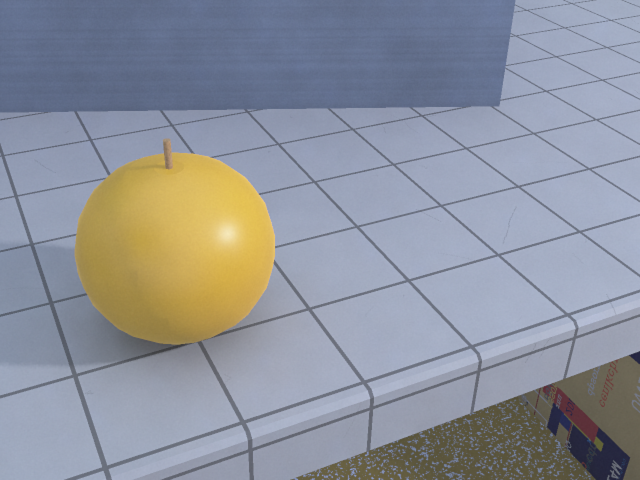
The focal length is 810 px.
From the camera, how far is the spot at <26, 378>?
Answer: The depth is 0.275 metres.
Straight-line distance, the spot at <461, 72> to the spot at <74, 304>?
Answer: I'd say 0.259 metres.
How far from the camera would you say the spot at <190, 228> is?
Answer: Approximately 0.254 metres.
